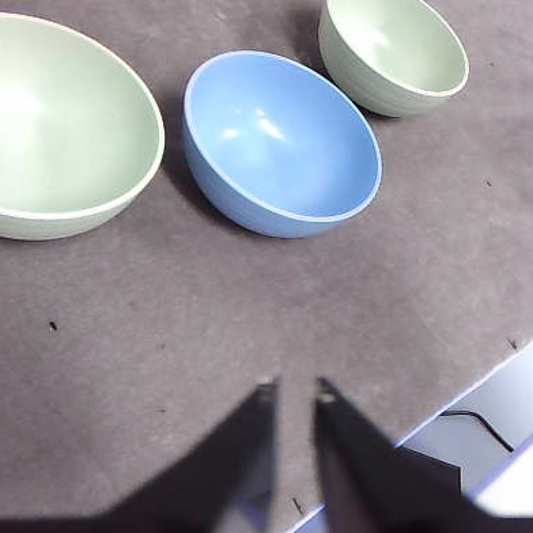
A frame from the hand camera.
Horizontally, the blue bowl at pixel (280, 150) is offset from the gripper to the left.
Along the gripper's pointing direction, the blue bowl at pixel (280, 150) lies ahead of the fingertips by 342 millimeters.
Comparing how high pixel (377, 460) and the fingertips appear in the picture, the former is lower.
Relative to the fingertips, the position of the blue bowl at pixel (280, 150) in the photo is higher.
